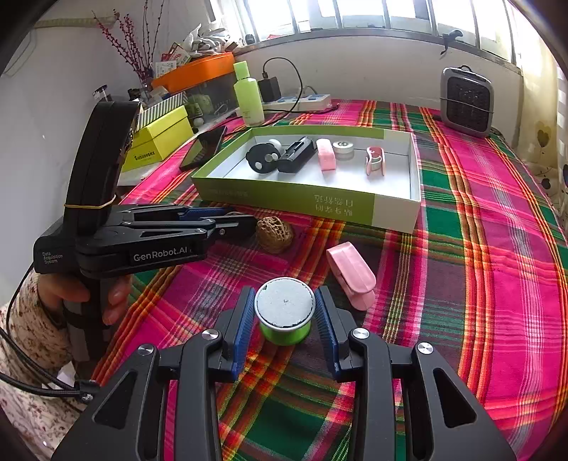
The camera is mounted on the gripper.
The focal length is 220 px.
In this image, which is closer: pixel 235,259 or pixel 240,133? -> Pixel 235,259
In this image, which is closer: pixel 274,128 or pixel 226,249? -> Pixel 226,249
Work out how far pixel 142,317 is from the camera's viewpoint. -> Around 163 millimetres
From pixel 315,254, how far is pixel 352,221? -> Around 46 millimetres
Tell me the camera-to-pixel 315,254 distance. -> Around 175 millimetres
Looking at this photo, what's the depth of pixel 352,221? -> Around 185 millimetres
